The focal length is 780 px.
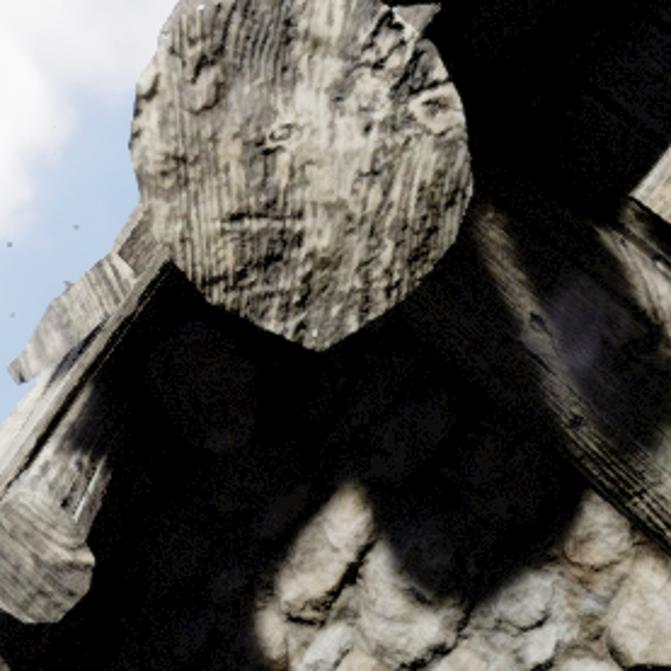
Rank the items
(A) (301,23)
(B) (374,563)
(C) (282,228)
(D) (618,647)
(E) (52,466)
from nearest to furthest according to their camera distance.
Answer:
(A) (301,23)
(C) (282,228)
(E) (52,466)
(D) (618,647)
(B) (374,563)

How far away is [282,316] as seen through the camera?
1.35m

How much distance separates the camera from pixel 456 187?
125cm

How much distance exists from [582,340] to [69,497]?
1.12 meters

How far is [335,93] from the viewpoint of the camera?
123 cm

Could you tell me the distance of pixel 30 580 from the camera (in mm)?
1640

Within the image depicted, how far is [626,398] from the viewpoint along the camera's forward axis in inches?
66.1

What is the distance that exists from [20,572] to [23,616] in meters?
0.09

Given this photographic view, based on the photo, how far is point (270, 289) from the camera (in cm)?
134

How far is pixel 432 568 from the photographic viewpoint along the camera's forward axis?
2.04m

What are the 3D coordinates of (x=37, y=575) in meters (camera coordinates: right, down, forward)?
(-0.56, 0.46, 1.63)

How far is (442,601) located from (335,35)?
1456 millimetres

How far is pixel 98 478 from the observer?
1.75 m

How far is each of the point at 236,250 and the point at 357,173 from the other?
0.79 feet

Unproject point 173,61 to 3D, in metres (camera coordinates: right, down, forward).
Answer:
(-0.25, -0.43, 1.23)

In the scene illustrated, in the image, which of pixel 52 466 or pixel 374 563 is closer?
pixel 52 466

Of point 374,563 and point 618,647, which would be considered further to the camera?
point 374,563

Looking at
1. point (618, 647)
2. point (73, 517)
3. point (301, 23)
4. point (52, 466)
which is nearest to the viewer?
point (301, 23)

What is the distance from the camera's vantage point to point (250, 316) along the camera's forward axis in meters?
1.36

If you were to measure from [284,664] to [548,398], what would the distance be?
3.50 feet

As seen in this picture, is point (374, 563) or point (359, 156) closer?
point (359, 156)

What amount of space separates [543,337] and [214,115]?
900 millimetres

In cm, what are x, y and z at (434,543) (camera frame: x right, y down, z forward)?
(27, 53, 203)
